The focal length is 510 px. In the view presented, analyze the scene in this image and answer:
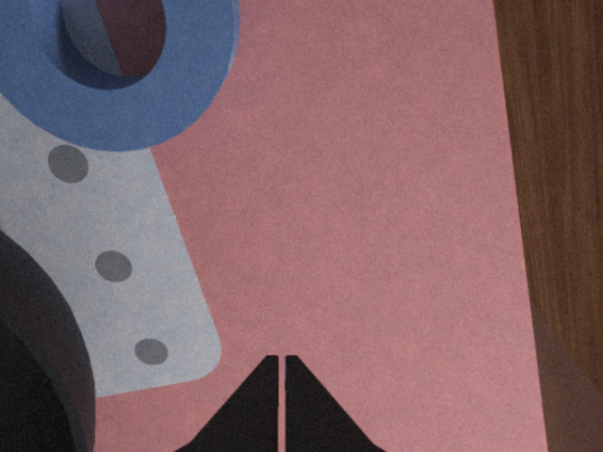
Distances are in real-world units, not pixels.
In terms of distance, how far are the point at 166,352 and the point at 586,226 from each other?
64.6 centimetres

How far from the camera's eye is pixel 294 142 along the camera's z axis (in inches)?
5.97

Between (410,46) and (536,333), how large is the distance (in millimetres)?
1162

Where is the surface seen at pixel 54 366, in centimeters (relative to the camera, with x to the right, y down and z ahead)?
(-5.8, 3.3, 11.6)

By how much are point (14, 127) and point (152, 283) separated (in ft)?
0.212

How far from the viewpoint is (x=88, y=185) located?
15.5 centimetres

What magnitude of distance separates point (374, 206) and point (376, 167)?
0.52 inches

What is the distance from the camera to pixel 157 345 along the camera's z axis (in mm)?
183

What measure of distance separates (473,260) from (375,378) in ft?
0.191

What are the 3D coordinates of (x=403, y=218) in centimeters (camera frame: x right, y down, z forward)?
(3.2, -0.2, 16.4)

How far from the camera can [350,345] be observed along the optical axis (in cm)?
18.5

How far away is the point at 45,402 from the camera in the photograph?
17.5cm

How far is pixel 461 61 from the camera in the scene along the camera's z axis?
0.470 ft

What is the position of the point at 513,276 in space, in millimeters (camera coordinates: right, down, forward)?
(70, 17, 174)

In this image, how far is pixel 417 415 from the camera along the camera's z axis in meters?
0.201

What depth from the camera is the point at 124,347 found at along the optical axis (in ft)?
0.599

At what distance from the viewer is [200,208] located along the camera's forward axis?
0.525 feet

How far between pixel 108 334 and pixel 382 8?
0.459ft
